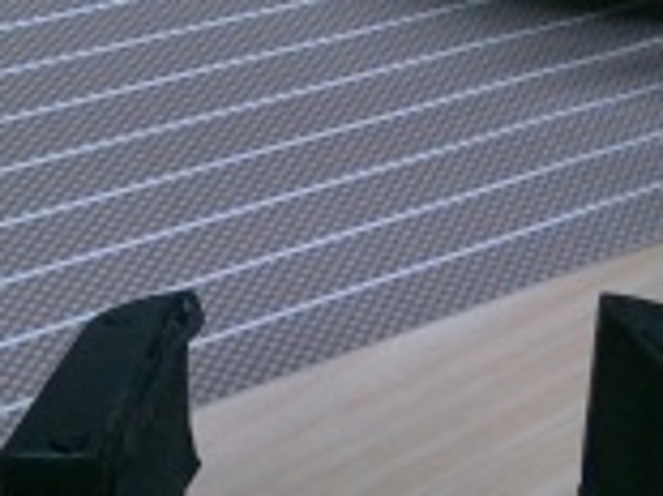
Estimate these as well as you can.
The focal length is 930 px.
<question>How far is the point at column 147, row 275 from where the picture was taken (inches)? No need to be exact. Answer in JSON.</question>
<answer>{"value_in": 7}</answer>
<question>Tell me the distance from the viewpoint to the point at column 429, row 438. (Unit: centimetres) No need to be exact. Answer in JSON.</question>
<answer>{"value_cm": 17}</answer>
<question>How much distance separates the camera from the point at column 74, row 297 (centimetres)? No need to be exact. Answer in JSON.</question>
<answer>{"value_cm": 18}</answer>
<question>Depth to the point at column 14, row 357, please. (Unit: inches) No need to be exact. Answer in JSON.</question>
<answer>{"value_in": 7}</answer>
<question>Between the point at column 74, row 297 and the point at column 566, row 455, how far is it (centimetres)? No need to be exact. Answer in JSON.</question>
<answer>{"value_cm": 10}</answer>
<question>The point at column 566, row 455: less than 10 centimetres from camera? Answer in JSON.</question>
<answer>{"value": false}</answer>
